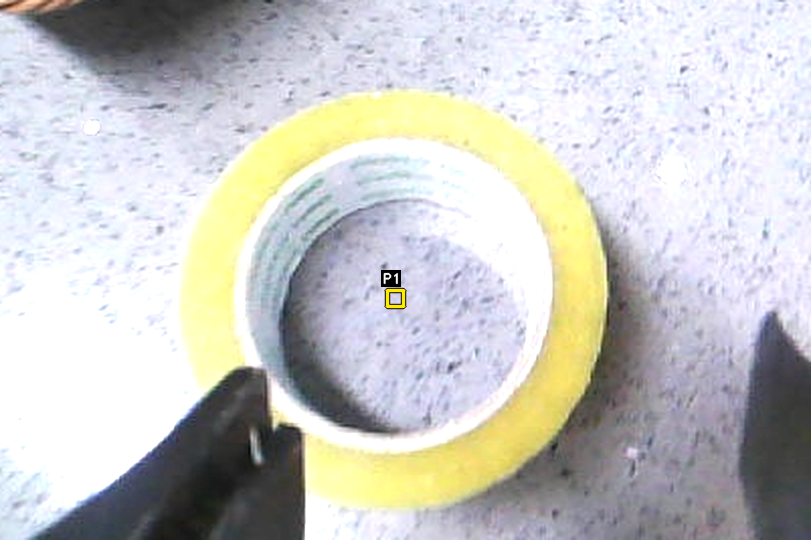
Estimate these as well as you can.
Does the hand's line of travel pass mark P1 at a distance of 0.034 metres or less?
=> No.
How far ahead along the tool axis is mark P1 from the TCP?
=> 0.173 metres.
